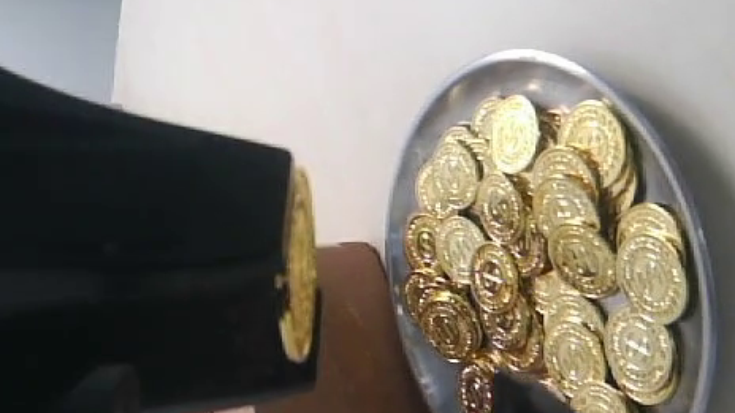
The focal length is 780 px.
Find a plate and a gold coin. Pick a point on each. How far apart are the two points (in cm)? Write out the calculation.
Plate: at (547, 78), depth ~ 33.0 cm
Gold coin: at (650, 268), depth ~ 28.9 cm
Gap in the image plane ~ 8.1 cm
Depth gap = 33.0 - 28.9 = 4.1 cm
Distance = sqrt(gap in the image plane**2 + depth gap**2) = sqrt(8.1**2 + 4.1**2) = 9.1 cm
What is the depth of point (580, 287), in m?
0.325
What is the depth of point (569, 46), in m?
0.327
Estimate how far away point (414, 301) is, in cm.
42.9
